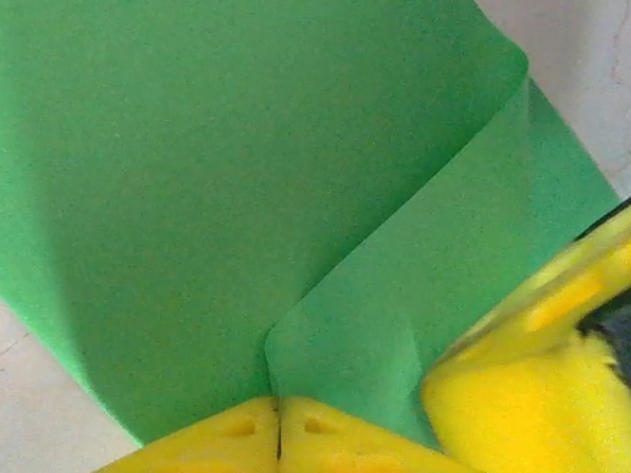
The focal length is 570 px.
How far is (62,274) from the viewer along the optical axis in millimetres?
86

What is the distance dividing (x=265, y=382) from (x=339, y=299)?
0.061 feet

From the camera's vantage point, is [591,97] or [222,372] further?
[591,97]

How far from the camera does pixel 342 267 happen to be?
0.325 feet

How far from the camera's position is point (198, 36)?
9.3 centimetres

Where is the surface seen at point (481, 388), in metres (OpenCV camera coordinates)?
(0.021, 0.019, 0.074)

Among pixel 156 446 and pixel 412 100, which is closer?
pixel 156 446

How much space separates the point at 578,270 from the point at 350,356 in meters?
0.04

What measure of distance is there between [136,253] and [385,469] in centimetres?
4.9

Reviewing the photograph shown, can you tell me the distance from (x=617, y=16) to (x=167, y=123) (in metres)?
0.10

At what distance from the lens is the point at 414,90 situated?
0.11 m

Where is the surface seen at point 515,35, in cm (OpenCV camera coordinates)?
(3.9, -4.0, 11.3)

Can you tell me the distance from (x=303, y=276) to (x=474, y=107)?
47 millimetres

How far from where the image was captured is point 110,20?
8.9 cm

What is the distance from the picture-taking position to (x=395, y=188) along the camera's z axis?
0.10 m

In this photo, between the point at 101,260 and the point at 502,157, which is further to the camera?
the point at 502,157

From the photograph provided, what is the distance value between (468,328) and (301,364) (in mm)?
31

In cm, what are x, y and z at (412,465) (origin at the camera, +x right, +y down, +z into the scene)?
(1.2, 2.8, 7.1)

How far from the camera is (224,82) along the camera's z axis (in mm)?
95

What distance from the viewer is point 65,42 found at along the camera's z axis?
0.285ft

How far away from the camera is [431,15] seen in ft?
0.35
